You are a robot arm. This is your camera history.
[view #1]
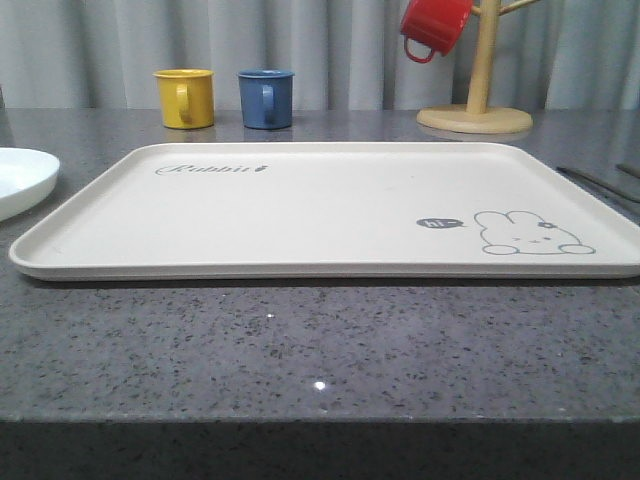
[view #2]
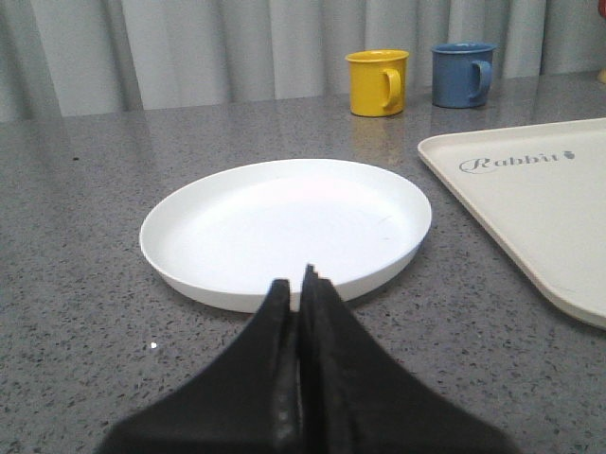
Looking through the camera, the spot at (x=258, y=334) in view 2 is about 9.0 centimeters away.
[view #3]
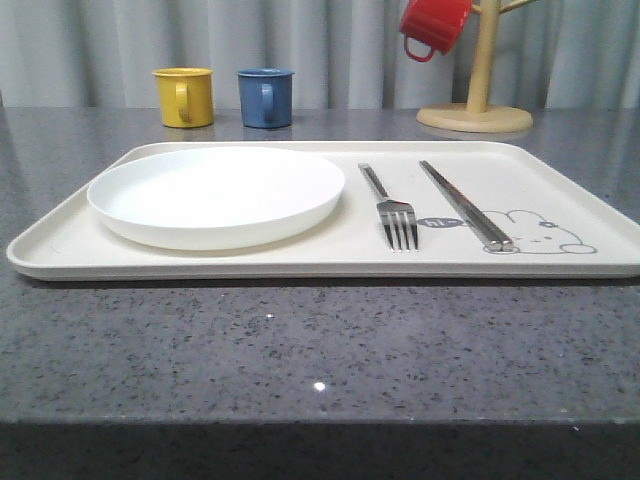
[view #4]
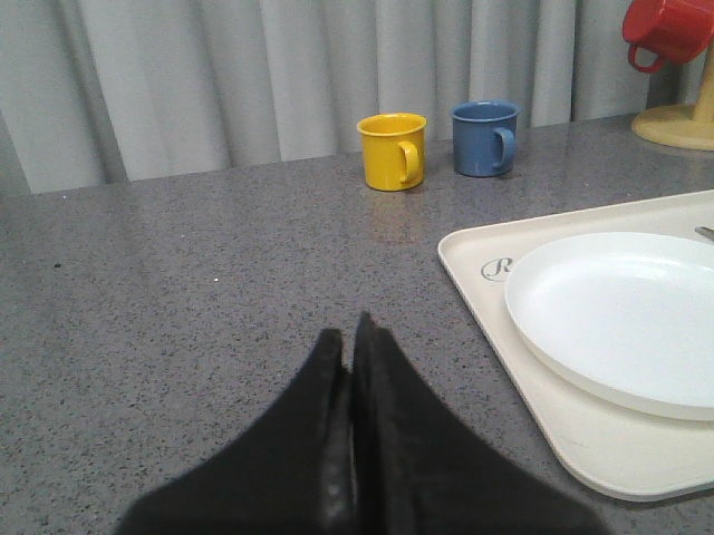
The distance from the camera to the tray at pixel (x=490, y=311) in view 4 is 39.4 centimeters.
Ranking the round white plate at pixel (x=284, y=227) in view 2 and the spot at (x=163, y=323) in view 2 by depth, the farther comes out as the round white plate at pixel (x=284, y=227) in view 2.
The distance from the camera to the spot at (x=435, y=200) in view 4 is 57.6 centimeters.
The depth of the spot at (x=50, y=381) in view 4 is 37.2 centimeters.
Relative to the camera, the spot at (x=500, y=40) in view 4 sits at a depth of 69.2 centimeters.
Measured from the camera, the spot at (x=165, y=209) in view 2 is 32.0 centimeters away.
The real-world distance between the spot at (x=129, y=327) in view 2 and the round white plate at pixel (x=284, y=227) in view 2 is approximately 12.3 centimeters.
